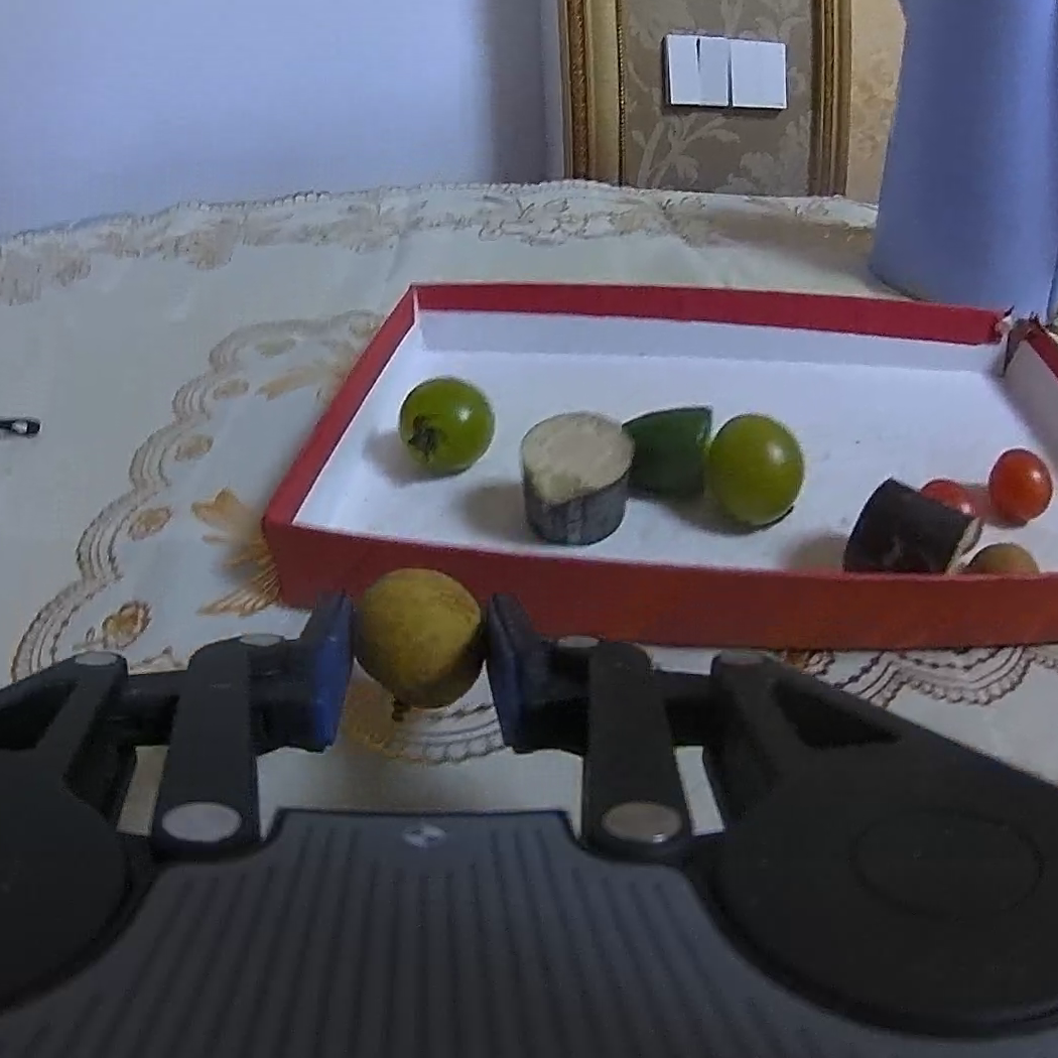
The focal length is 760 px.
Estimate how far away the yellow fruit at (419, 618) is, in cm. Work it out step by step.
Physical size ≈ 2.5 cm
Edge pixels: (419, 569), (419, 706)
Size in pixels = 706 - 569 = 137 px
Depth = focal length · physical size / size in pixels = 760 · 2.5 / 137 = 13.9 cm
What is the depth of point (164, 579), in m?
0.234
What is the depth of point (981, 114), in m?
0.328
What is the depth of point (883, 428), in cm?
27.8
